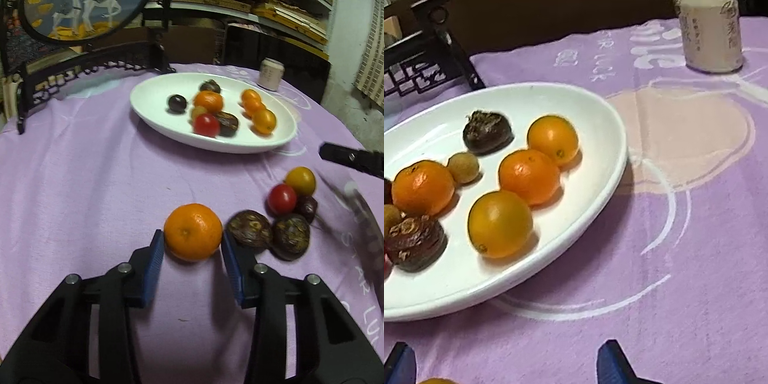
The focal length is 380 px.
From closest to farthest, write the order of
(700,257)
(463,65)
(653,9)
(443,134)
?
(700,257)
(443,134)
(463,65)
(653,9)

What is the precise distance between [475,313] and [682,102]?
0.25 metres

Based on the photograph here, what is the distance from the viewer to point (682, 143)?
27.2 centimetres

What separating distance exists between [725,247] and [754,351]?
62mm

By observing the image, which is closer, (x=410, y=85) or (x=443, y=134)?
(x=443, y=134)

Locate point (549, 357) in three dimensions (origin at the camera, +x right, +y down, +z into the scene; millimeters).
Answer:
(-11, 76, 163)

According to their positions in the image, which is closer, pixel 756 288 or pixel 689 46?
pixel 756 288

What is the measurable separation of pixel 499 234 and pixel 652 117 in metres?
0.18

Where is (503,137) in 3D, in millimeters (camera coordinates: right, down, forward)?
(-58, -45, 307)

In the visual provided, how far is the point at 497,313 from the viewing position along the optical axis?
189 mm

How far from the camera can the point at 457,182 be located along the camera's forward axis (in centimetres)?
27.5

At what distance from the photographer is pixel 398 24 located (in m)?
1.03

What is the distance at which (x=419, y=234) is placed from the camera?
214 mm

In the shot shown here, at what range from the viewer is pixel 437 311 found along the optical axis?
0.513ft

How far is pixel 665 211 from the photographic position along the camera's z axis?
22.2cm

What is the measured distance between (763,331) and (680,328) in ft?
0.13

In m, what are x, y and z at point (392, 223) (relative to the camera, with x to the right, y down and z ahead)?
(-0.120, 0.018, 0.229)

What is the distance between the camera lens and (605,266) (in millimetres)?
201

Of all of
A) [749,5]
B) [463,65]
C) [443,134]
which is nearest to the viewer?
[443,134]

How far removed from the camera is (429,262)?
8.65 inches

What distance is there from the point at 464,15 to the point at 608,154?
1.02m

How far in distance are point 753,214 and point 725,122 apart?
10.6cm

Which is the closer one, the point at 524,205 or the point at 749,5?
the point at 524,205
